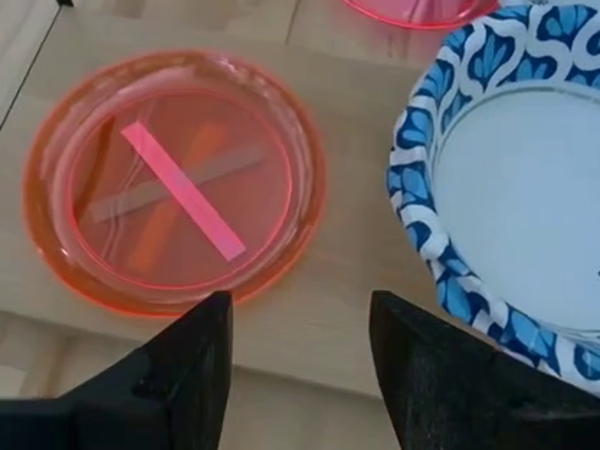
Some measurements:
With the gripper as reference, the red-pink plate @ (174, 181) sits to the left.
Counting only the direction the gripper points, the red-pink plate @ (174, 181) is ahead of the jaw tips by 15.0 centimeters.
